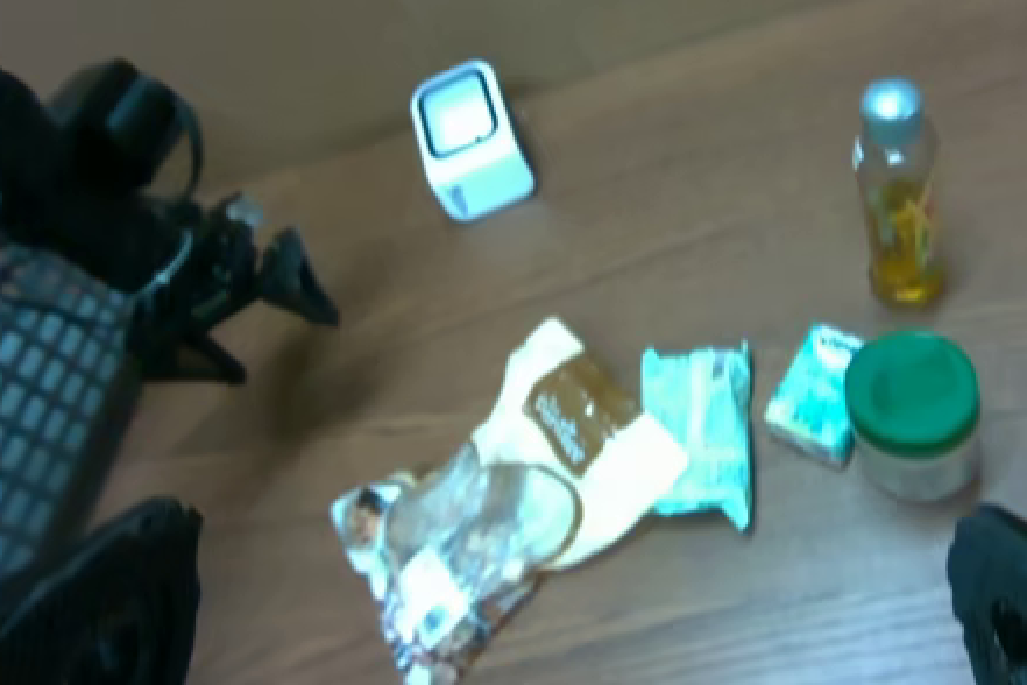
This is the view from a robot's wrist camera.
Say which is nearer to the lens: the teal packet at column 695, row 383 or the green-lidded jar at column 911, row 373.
the green-lidded jar

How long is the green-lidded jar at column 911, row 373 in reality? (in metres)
0.092 m

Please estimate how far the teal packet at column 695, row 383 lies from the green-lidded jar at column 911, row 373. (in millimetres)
152 mm

